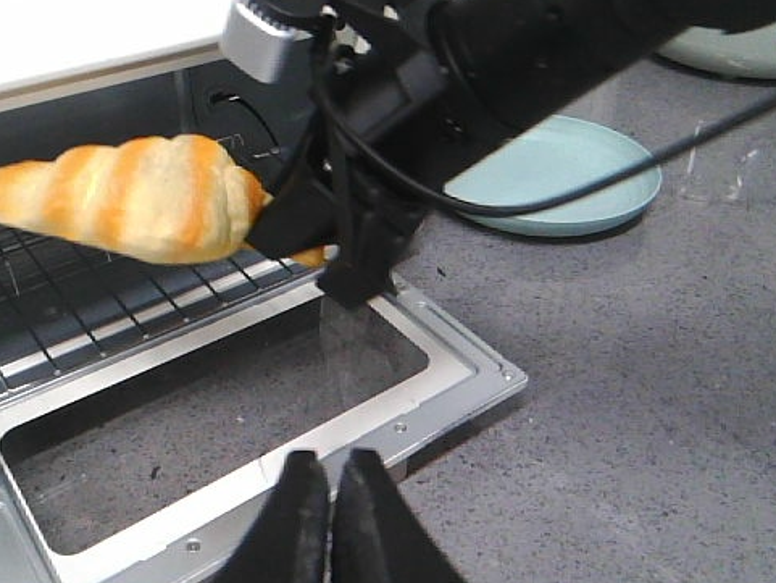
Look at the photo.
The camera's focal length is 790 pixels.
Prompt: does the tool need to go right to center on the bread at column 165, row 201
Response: No

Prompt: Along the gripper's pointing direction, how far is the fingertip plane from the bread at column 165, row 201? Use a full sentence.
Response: Along where the gripper points, the separation between its tips and the bread at column 165, row 201 is 24.6 centimeters.

